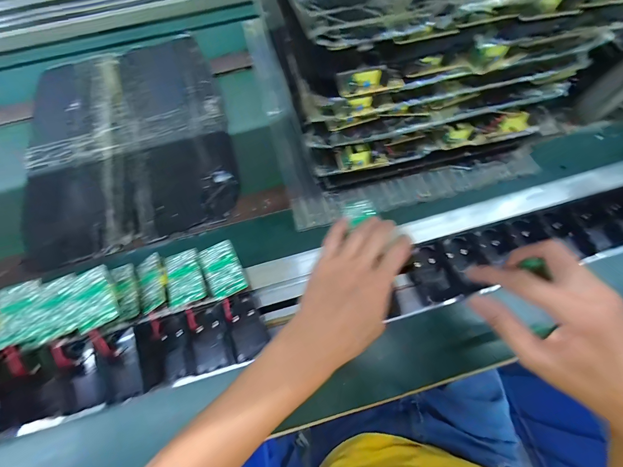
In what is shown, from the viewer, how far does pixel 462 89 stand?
1.086 feet

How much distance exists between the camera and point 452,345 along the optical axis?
378 millimetres

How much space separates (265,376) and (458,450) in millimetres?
352

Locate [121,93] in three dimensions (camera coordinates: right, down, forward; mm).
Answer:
(-379, -279, 563)

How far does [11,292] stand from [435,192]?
21.60 inches

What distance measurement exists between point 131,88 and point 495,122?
2.148 feet

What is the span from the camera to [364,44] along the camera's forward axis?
0.792ft

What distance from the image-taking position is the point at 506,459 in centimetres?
41.5

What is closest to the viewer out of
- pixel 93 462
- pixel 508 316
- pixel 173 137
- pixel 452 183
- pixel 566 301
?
pixel 566 301

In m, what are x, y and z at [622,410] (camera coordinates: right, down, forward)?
(0.235, 0.133, 0.213)

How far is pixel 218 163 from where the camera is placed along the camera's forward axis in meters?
0.490

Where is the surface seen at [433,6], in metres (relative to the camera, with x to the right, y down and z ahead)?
(0.107, -0.199, 0.247)

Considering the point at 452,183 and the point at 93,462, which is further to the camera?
the point at 452,183

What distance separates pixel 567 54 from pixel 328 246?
345 millimetres

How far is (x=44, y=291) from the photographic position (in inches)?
11.97

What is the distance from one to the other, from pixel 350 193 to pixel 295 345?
0.260 metres

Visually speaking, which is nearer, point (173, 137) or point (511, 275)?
point (511, 275)

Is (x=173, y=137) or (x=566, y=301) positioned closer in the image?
(x=566, y=301)

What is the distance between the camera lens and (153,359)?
0.324 meters

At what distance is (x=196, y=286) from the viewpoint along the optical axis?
324 mm

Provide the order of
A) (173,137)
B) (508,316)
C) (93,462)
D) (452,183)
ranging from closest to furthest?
(508,316) < (93,462) < (452,183) < (173,137)

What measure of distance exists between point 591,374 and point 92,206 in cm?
64.5

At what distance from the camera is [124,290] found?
0.321 metres
